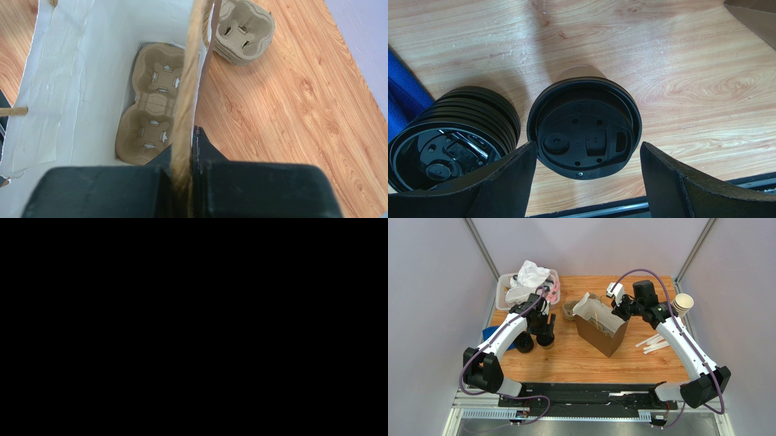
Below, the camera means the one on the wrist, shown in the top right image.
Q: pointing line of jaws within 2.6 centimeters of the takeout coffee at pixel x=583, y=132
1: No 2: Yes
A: 2: Yes
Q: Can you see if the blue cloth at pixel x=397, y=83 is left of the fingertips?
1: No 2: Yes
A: 2: Yes
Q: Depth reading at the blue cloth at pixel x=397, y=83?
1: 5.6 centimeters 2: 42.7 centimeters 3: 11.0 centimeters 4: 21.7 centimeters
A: 4: 21.7 centimeters
